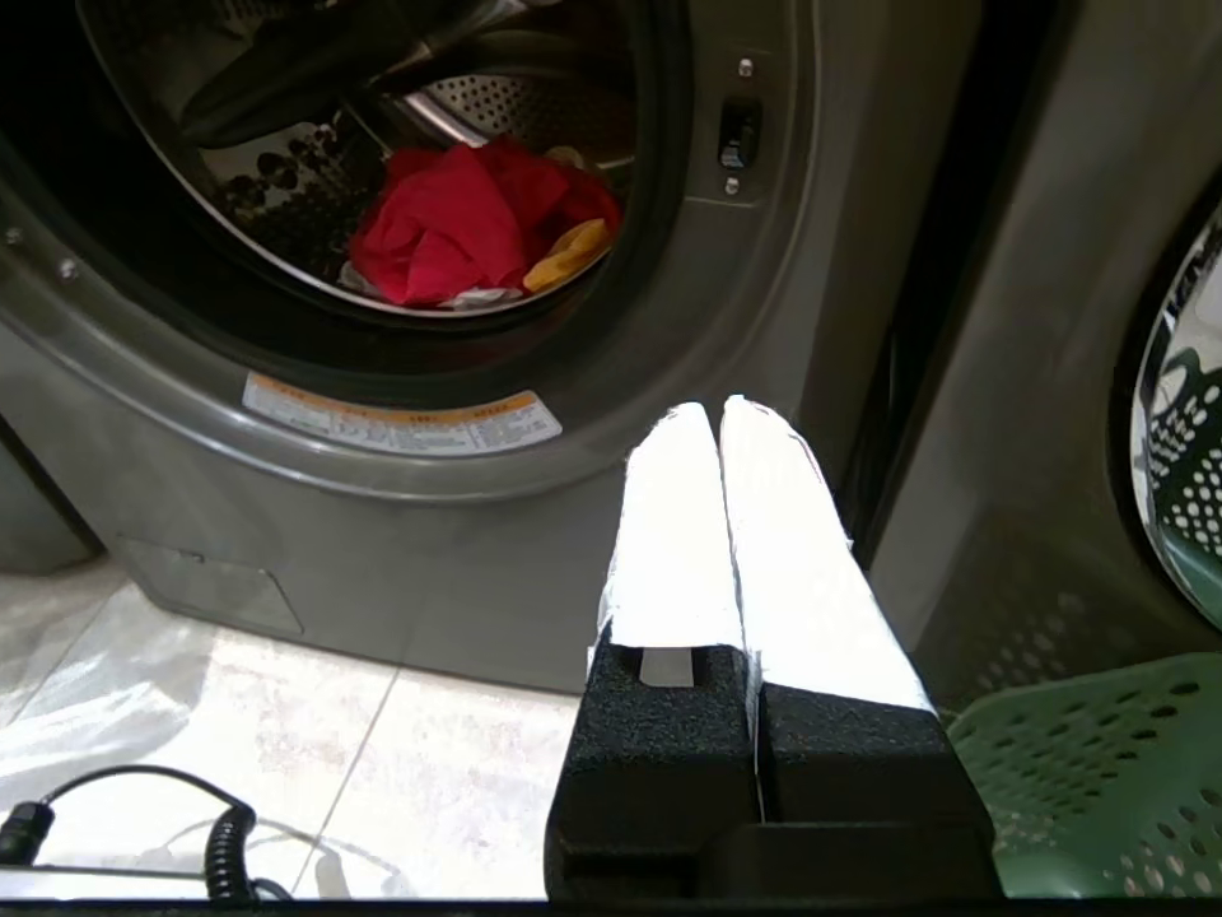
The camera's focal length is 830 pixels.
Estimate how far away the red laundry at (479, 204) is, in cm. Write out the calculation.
True size ≈ 10.1 cm
Edges: (472, 148), (491, 287)
Size in pixels = √((491 - 472)² + (287 - 148)²) = 140 px
Depth = focal length × true size / size in pixels = 830 × 10.1 / 140 = 59.9 cm
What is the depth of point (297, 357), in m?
0.573
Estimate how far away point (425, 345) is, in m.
0.593
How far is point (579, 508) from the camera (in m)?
0.569
